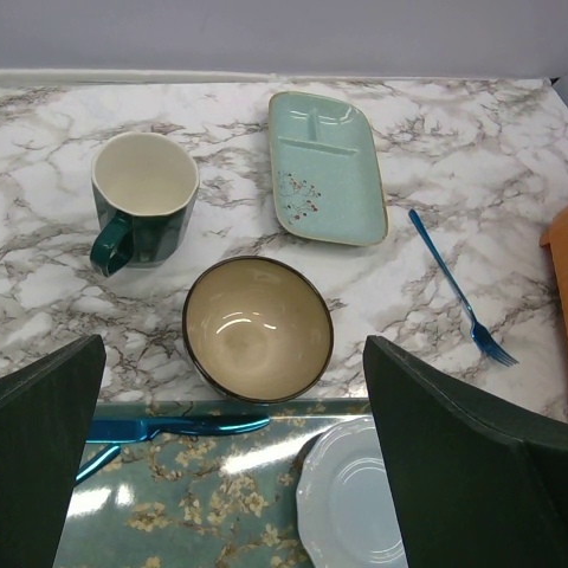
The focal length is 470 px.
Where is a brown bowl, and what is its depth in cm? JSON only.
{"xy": [258, 330], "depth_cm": 43.9}
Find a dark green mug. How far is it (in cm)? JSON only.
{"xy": [146, 178], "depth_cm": 38.3}
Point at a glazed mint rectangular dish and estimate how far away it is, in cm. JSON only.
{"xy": [329, 200], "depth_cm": 54.1}
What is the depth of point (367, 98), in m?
0.654
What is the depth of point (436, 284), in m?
0.536
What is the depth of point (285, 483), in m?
0.392
